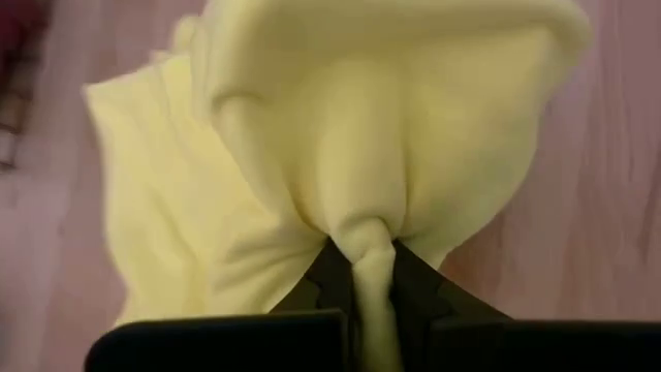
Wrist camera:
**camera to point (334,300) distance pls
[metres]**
0.065 m

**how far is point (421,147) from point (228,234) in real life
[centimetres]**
7.0 cm

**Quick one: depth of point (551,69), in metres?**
0.095 m

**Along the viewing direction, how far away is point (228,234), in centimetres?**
11.4 cm

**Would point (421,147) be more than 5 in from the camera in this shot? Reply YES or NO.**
NO

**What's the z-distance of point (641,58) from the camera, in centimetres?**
12.4 cm

